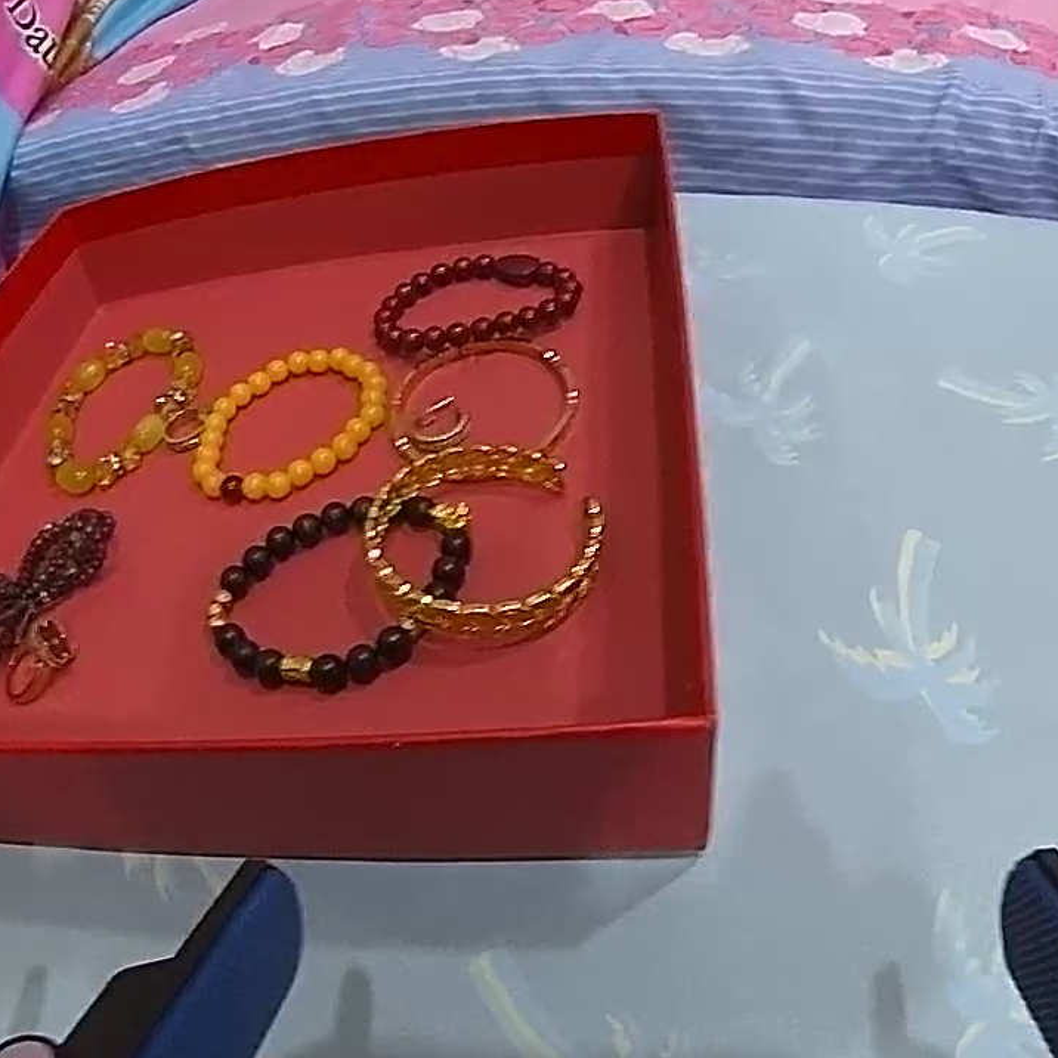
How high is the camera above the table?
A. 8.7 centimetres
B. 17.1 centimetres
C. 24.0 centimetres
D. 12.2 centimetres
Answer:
B. 17.1 centimetres
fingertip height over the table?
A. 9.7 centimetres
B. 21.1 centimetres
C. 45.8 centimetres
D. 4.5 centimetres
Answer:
D. 4.5 centimetres
